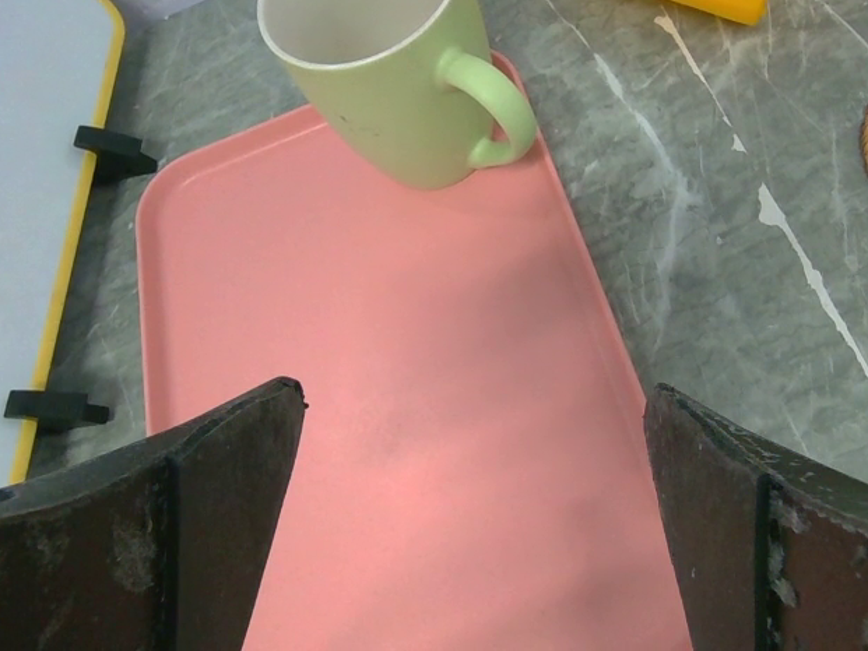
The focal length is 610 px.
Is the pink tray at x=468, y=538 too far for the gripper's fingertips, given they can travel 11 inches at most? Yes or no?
no

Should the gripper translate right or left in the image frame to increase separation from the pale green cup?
right

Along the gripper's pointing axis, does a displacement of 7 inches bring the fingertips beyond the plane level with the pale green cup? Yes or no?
yes

